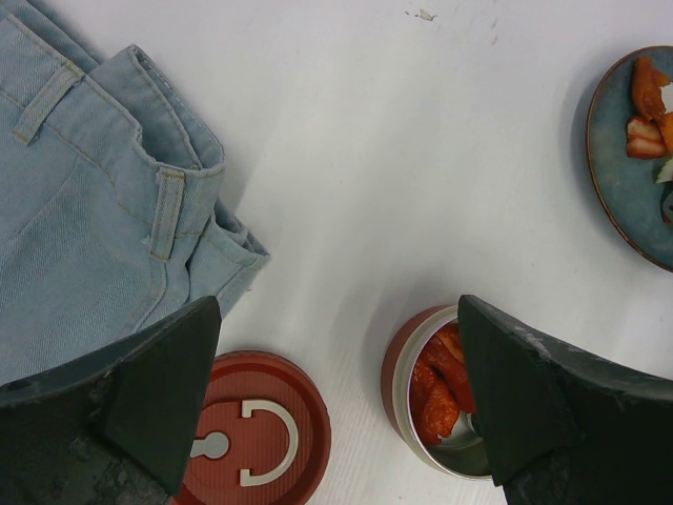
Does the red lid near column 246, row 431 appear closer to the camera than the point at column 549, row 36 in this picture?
yes
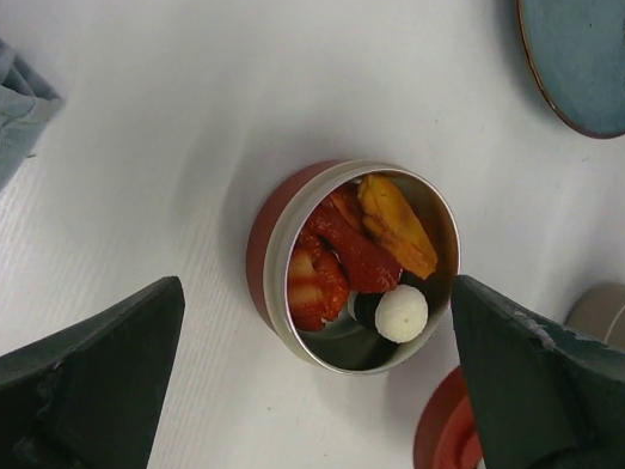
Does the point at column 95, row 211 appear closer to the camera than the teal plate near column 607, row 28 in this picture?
yes
